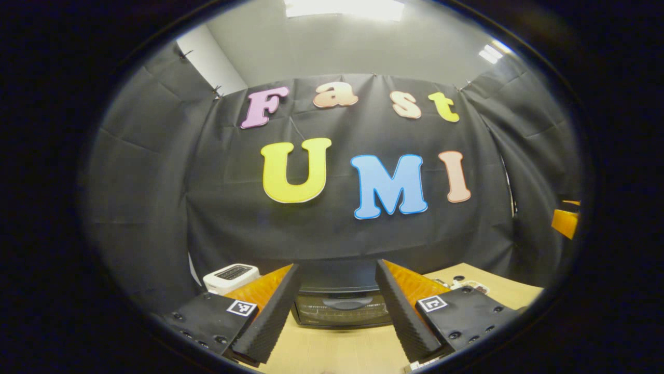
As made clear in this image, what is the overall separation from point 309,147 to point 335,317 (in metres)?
0.775

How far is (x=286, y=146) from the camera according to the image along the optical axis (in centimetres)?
77.8

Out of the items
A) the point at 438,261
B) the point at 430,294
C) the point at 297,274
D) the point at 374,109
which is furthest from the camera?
the point at 374,109

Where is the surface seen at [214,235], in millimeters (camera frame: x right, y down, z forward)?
(-609, 257, 671)

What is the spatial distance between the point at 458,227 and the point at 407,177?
42.7 cm

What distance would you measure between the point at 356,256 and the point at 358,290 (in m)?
0.362

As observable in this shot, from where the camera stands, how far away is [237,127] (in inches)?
33.22

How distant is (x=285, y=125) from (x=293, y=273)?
882mm

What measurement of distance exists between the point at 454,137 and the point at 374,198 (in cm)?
72.1

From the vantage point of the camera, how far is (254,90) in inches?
36.45

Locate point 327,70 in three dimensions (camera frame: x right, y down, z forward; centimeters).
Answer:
(-7.1, -179.7, 161.8)

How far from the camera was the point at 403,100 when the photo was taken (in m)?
0.831

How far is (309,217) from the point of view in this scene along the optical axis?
71.2 cm

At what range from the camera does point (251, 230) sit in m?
0.690

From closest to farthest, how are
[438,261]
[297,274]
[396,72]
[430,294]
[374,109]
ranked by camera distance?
[430,294] < [297,274] < [438,261] < [374,109] < [396,72]

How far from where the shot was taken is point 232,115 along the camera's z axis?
869mm

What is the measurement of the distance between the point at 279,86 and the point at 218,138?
1.967 feet

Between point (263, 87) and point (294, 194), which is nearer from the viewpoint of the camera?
point (294, 194)

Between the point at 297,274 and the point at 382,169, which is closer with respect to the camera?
the point at 297,274

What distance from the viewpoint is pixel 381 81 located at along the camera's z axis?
87.4cm

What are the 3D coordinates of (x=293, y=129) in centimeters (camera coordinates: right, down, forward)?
(-21.0, -37.8, 81.9)

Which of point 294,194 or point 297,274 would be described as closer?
point 297,274

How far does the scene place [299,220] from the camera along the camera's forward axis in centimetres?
70.8
